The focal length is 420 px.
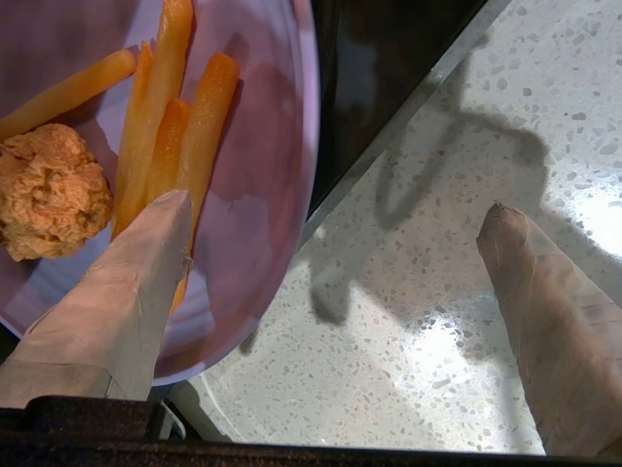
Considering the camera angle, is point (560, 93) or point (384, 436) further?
point (384, 436)

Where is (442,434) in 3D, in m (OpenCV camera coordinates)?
(0.061, 0.093, 0.194)

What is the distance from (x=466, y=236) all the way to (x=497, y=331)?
0.04 m

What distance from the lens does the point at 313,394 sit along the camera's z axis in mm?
217

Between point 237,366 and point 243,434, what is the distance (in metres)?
0.05

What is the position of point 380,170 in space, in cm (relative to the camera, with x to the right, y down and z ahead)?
(2.8, -2.5, 17.0)

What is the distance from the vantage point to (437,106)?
15.5 centimetres

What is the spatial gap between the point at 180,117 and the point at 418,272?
0.11 metres

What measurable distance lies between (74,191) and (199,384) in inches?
5.59

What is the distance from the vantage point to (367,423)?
20.9 cm

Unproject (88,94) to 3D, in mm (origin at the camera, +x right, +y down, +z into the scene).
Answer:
(-95, -59, 173)

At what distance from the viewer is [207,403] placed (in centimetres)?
25.0

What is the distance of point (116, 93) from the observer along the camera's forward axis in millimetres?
175

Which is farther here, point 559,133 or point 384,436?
point 384,436

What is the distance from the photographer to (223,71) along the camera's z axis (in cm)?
14.9

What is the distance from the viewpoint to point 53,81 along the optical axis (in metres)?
0.18

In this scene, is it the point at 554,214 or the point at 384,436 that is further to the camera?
the point at 384,436

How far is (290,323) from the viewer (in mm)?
209

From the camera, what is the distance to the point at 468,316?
0.17 metres

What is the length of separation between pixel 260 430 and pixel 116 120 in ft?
0.60

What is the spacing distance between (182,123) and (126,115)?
30mm
